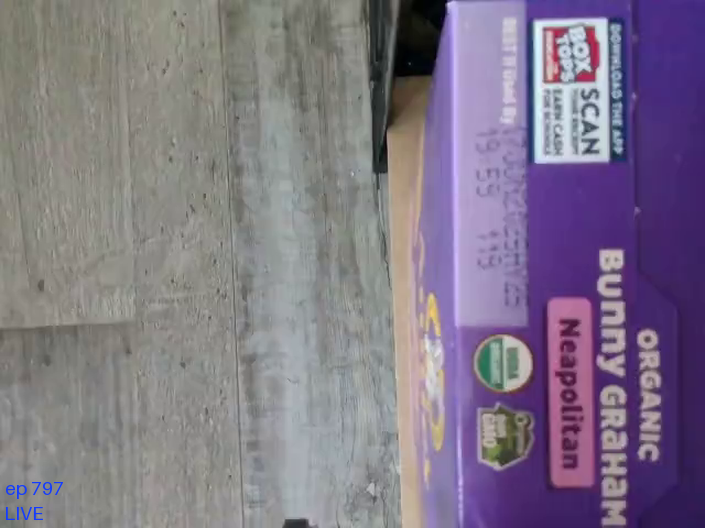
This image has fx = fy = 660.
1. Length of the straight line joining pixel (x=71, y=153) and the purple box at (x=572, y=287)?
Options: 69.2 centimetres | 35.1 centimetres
35.1 centimetres
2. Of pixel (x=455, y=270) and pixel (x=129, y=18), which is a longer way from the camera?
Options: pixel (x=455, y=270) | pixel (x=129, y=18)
pixel (x=129, y=18)
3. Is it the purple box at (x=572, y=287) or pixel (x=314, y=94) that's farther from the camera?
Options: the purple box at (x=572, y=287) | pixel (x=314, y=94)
pixel (x=314, y=94)
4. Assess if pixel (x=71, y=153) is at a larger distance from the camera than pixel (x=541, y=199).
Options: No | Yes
Yes
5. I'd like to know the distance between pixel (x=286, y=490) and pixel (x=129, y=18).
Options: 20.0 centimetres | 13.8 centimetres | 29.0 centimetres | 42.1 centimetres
29.0 centimetres
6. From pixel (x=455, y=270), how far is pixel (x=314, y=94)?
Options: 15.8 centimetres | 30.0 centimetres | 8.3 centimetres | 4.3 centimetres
30.0 centimetres
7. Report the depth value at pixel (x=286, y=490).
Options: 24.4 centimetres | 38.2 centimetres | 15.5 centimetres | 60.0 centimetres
38.2 centimetres
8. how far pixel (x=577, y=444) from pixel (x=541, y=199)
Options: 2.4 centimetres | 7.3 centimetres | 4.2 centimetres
4.2 centimetres
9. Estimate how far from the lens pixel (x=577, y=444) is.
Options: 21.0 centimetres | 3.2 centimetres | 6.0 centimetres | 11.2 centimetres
11.2 centimetres
